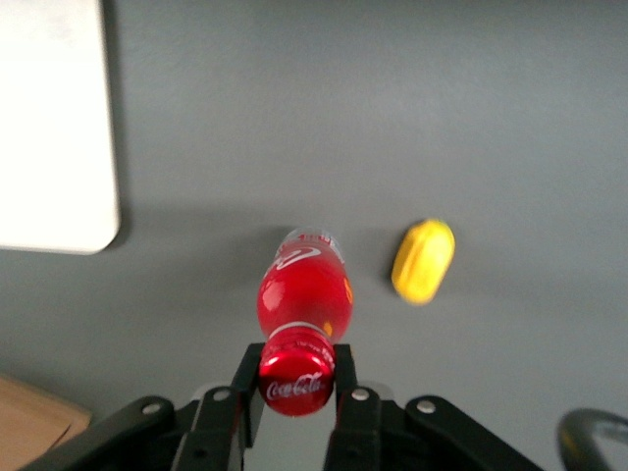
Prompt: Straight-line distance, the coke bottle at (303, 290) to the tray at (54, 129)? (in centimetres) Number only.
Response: 33.5

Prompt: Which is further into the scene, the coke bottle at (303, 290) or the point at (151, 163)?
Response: point at (151, 163)

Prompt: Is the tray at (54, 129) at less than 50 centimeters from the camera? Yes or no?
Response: Yes.

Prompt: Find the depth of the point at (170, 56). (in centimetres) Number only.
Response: 34.2

